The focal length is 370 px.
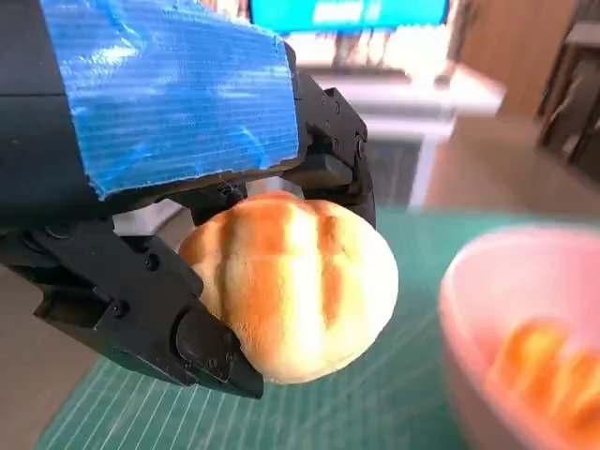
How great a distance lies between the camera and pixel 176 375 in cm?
8.3

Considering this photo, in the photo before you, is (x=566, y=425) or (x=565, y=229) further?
(x=565, y=229)

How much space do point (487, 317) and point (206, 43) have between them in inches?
9.81

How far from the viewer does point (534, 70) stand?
9.256 feet

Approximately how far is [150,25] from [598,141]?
2.969 meters

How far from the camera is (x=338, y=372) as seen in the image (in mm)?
254

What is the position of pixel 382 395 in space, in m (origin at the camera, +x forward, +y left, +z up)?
(0.239, -0.054, -0.110)

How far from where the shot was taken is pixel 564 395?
0.192m

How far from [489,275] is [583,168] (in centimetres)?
276.8

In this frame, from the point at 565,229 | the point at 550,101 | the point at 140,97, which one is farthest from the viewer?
the point at 550,101

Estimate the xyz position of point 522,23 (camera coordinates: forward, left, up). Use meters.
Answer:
(2.681, -1.648, 1.499)

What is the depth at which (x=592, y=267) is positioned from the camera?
249 millimetres

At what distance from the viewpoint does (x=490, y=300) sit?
0.822ft

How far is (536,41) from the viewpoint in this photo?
8.946 ft

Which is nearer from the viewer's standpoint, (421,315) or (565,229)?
(421,315)

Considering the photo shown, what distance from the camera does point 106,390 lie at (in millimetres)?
235

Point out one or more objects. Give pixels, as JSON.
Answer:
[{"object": "bun", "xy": [291, 281]}]

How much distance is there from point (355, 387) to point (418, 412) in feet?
0.135
